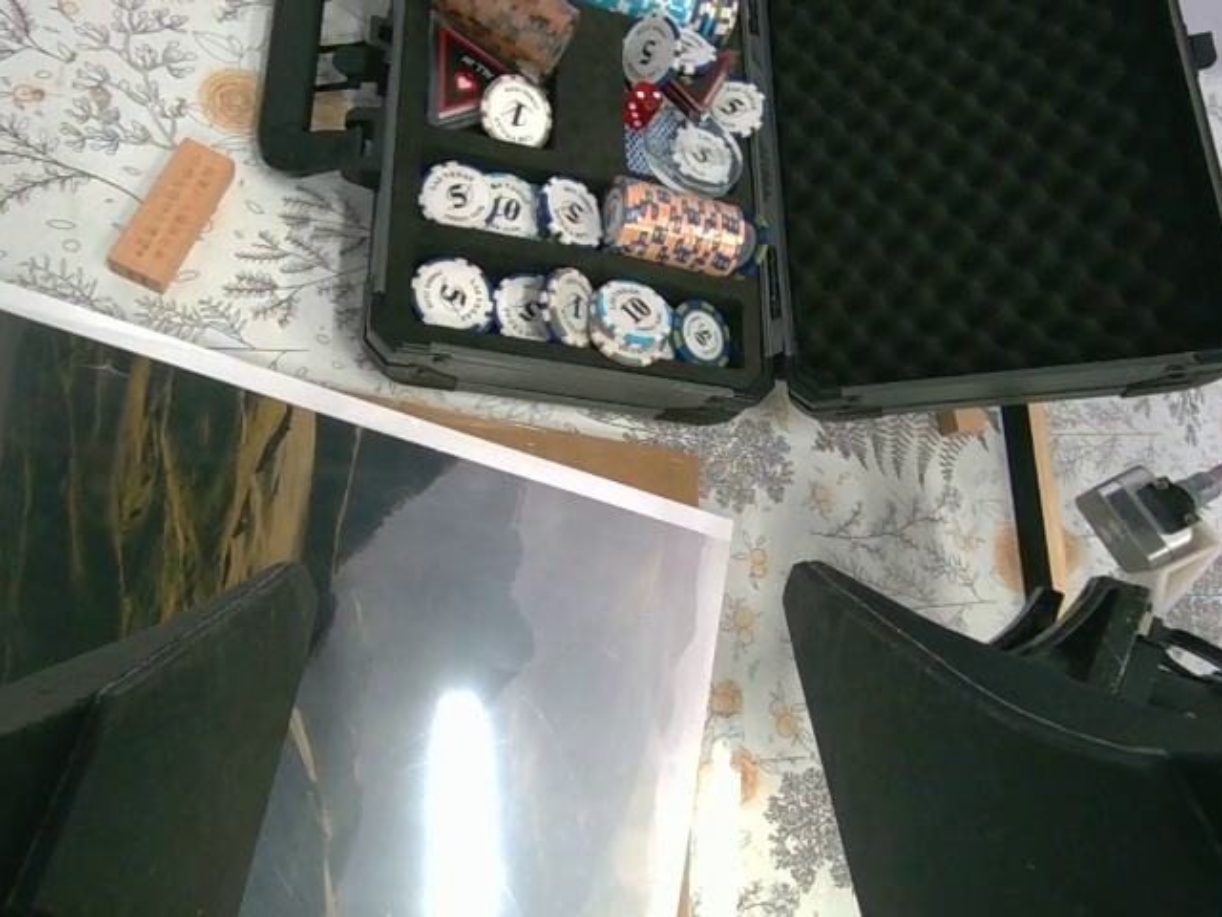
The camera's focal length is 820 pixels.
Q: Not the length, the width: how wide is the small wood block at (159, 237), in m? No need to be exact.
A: 0.03 m
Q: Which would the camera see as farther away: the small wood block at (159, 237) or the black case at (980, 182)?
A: the black case
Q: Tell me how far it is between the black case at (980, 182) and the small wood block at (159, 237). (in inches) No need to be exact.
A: 16 in
